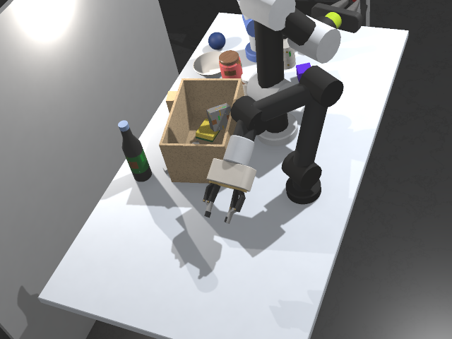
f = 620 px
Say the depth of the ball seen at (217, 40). around 2.3 metres
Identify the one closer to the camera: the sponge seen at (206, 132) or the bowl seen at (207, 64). the sponge
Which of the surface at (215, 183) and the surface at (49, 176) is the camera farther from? the surface at (49, 176)
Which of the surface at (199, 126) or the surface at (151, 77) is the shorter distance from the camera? the surface at (199, 126)
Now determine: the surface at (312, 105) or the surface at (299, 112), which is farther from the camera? the surface at (299, 112)
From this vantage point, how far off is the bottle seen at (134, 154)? around 1.9 metres
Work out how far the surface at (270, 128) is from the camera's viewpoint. around 2.0 metres
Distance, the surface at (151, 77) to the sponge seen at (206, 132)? around 0.8 metres
